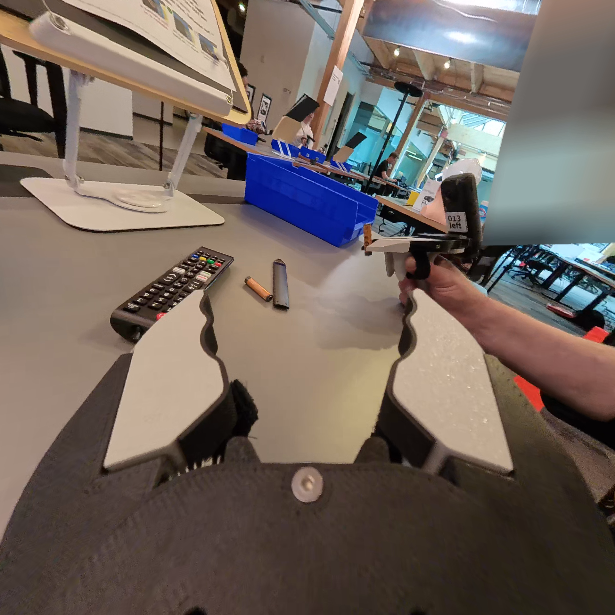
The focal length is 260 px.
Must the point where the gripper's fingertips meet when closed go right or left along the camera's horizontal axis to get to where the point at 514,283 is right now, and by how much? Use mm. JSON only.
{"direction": "right", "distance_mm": 3776}

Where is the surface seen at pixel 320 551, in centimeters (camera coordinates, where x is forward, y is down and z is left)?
(4.1, 3.9, -0.2)

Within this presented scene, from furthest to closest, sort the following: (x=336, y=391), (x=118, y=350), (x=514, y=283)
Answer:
1. (x=514, y=283)
2. (x=336, y=391)
3. (x=118, y=350)

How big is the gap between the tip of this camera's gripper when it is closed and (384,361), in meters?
0.186

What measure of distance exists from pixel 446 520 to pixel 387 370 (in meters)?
0.245

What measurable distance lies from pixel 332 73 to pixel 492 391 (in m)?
5.139

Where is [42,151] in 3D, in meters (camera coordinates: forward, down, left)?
(2.471, -1.498, 2.541)

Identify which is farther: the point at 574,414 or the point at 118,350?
the point at 574,414

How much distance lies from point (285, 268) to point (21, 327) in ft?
0.937

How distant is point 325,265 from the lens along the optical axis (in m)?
0.466

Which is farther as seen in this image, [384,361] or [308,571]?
[384,361]

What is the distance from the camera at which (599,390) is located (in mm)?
322

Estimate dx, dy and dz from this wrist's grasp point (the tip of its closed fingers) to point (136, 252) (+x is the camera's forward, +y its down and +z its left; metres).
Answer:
(0.158, -0.053, 0.199)

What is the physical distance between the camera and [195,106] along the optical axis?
1.150 ft

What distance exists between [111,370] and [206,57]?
1.624 ft

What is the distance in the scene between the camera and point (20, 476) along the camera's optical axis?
0.399ft

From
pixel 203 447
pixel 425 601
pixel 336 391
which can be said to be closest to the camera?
pixel 425 601

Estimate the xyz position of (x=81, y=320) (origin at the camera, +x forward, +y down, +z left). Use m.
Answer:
(0.202, 0.010, 0.177)

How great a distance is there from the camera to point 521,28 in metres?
2.914

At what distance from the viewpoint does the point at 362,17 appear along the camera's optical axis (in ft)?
13.533

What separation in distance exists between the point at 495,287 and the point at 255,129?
409.8 centimetres

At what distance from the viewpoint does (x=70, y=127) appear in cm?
30.1

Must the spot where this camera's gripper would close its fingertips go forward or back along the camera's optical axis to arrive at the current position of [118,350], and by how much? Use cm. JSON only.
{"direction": "forward", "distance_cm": 4.9}

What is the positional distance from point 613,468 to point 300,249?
7.545ft

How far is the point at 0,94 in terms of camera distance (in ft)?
4.974

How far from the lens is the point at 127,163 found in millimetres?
3030

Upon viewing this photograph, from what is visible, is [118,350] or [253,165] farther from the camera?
[253,165]
